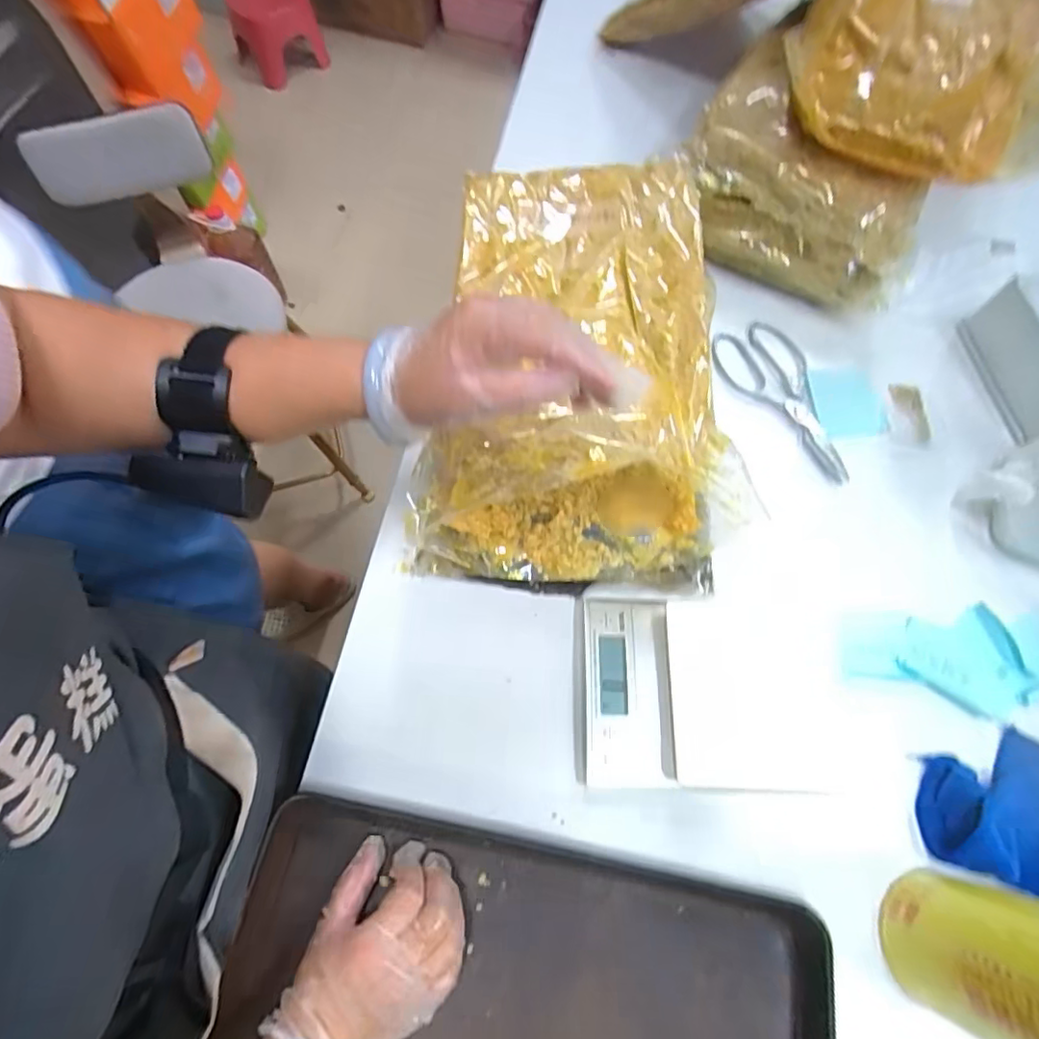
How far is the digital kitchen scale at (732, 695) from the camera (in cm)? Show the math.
Opposite edges: (581, 710), (841, 710)
Actual size ≈ 21.5 cm
Apparent size = 841 - 581 = 260 px
Focal length ≈ 570 px
Depth = focal length · actual size / apparent size = 570 · 21.5 / 260 = 47.1 cm
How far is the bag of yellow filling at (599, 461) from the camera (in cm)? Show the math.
Opposite edges: (582, 166), (582, 585)
Actual size ≈ 36.8 cm
Apparent size = 585 - 166 = 419 px
Depth = focal length · actual size / apparent size = 570 · 36.8 / 419 = 50.1 cm
